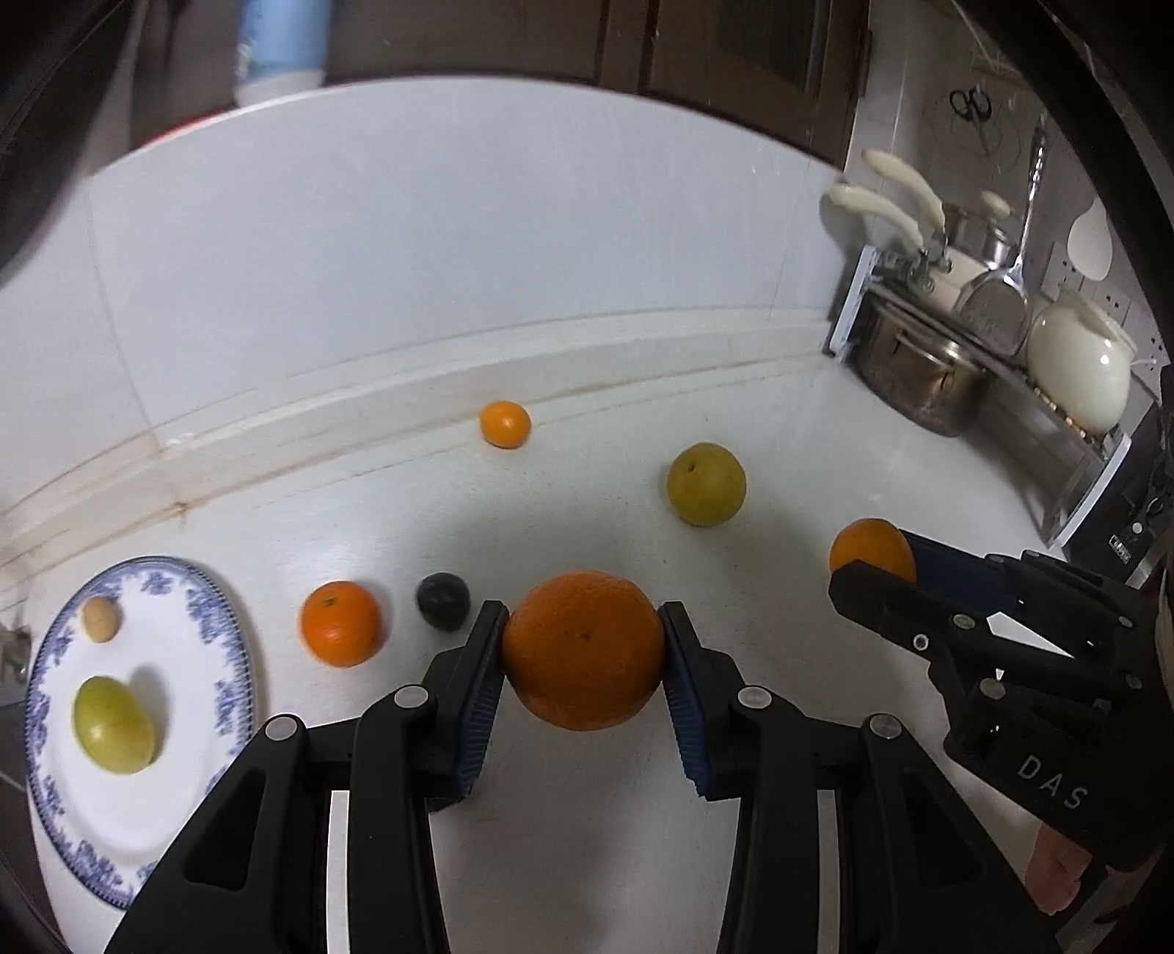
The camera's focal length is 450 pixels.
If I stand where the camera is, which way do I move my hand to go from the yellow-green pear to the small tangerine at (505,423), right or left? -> left
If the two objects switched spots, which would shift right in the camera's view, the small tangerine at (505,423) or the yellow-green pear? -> the small tangerine
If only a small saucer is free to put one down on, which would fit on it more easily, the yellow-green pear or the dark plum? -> the dark plum
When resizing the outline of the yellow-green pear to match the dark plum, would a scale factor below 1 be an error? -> no
